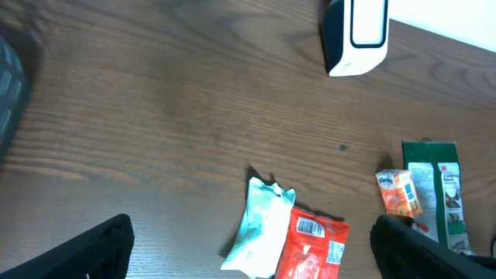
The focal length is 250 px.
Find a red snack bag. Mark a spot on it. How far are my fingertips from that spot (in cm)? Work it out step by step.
Where the fingertips would meet: at (247, 228), depth: about 9.5 cm
Red snack bag: at (314, 248), depth: about 35.5 cm
Ahead = object depth - fingertip depth = 35.5 - 9.5 = 26.0 cm
Right of the fingertips: about 9.2 cm
Down from the fingertips: about 12.0 cm
Total distance = sqrt(ahead^2 + right^2 + down^2) = sqrt(26.0^2 + 9.2^2 + 12.0^2) = 30.1 cm
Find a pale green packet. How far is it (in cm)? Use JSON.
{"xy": [260, 228], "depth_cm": 33.9}
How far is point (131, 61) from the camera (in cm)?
34.3
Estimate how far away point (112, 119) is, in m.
0.327
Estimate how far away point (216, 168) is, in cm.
36.1
